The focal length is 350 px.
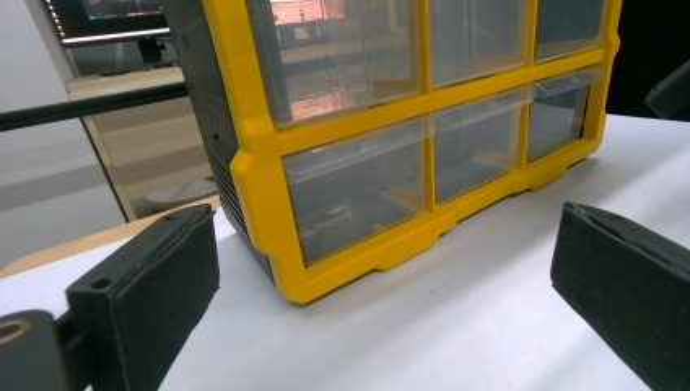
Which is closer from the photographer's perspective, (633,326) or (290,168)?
(633,326)

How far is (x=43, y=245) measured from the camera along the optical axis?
1131mm

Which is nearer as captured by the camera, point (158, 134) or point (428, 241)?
point (428, 241)

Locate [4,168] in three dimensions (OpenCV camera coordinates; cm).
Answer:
(-100.1, -7.9, 102.8)

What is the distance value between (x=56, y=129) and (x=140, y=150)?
0.236m

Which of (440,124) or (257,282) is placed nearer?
(440,124)

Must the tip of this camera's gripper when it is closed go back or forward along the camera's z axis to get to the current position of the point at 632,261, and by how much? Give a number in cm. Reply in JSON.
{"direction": "back", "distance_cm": 5.1}

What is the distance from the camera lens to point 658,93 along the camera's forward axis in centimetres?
26.8

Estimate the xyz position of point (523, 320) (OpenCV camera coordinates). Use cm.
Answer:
(10.6, 7.4, 20.9)

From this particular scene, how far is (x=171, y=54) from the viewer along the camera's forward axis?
5.137 ft

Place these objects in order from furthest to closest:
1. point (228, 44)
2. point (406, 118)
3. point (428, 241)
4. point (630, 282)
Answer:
1. point (428, 241)
2. point (406, 118)
3. point (228, 44)
4. point (630, 282)

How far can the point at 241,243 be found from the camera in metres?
0.329

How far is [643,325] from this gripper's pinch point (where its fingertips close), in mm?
69

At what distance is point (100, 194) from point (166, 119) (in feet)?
1.097

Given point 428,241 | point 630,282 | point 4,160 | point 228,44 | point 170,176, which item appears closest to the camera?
point 630,282

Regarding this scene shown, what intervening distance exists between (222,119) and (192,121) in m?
1.212

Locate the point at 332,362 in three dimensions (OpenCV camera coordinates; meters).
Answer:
(-0.007, 0.094, 0.199)

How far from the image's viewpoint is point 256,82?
176 mm

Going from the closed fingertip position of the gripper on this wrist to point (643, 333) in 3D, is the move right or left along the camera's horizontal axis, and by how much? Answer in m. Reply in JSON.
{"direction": "right", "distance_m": 0.044}

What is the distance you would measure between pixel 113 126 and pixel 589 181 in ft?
4.329

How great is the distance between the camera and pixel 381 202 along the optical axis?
10.35 inches

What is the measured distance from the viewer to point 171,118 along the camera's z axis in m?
1.257

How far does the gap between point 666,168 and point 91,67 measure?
1.902m

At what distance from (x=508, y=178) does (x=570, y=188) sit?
0.072 m

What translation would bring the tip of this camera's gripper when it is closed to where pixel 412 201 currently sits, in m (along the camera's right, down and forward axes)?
(0.043, -0.003, 0.166)

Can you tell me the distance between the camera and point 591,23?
33.8cm

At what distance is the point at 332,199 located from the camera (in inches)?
9.35
